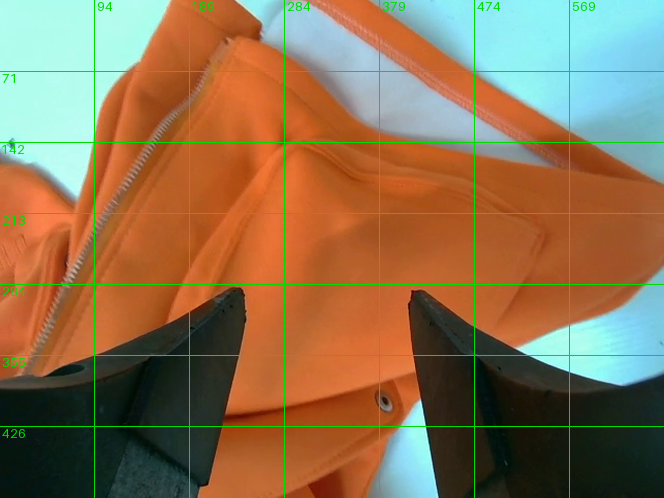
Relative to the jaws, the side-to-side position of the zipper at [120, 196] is 10 centimetres to the left.
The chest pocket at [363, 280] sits 7 centimetres from the gripper's fingertips.
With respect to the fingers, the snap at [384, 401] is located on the right.
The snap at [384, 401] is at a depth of 26 centimetres.
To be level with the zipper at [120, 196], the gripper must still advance 7 centimetres.
